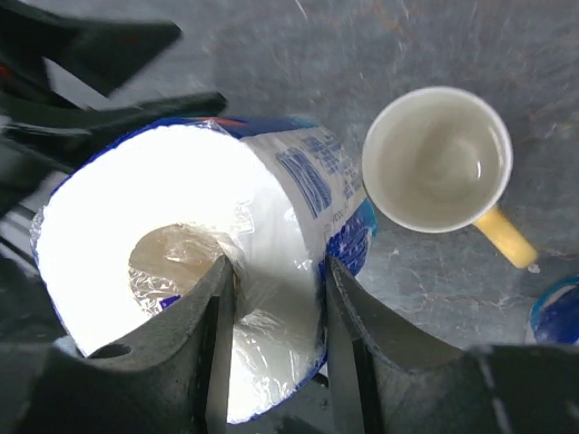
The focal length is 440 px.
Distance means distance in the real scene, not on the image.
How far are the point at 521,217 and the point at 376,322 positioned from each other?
270 mm

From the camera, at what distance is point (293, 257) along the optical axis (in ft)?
0.429

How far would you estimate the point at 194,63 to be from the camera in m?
0.433

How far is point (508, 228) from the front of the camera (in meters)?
0.235

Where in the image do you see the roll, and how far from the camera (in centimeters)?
(188, 250), 14.7 centimeters

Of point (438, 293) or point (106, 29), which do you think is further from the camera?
point (438, 293)

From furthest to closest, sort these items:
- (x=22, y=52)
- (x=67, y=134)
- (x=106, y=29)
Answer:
(x=106, y=29), (x=22, y=52), (x=67, y=134)

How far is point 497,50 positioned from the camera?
12.52 inches

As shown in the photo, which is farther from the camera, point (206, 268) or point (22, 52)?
point (22, 52)

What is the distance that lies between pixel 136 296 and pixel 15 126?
119 mm

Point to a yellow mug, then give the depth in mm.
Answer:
[438, 160], 331 mm

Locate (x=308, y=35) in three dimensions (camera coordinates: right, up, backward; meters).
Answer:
(0.017, 0.161, -0.380)

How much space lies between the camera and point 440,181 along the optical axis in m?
0.332

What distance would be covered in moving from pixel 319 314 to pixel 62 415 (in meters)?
0.100

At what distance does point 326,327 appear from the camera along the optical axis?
0.138 m

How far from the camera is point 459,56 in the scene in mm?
329

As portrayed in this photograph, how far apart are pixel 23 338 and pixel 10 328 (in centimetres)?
1.5

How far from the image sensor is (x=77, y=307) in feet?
0.522

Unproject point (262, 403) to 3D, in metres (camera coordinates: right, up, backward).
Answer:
(-0.009, -0.061, -0.145)
